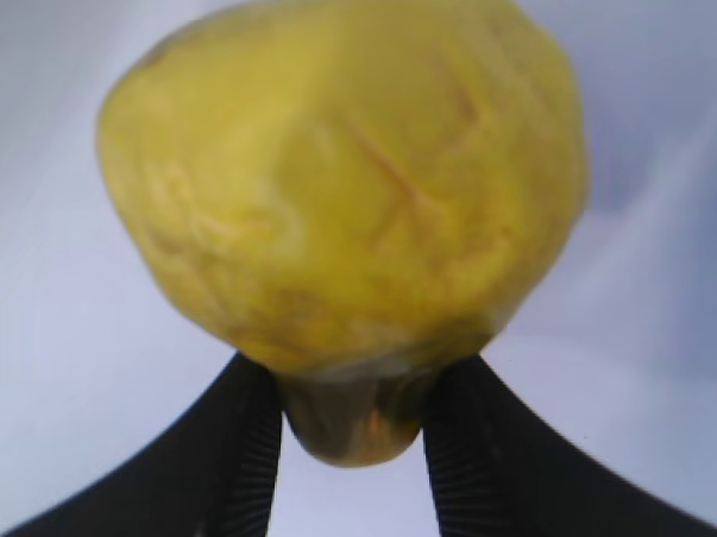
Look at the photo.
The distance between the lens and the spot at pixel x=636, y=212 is 15 centimeters.
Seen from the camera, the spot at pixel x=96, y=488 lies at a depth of 7 centimeters.
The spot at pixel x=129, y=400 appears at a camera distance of 18 centimeters.
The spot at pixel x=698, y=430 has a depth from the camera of 16 centimeters.
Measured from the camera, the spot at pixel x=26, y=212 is 17 centimeters away.
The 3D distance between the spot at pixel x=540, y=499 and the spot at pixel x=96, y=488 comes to 5 centimeters.
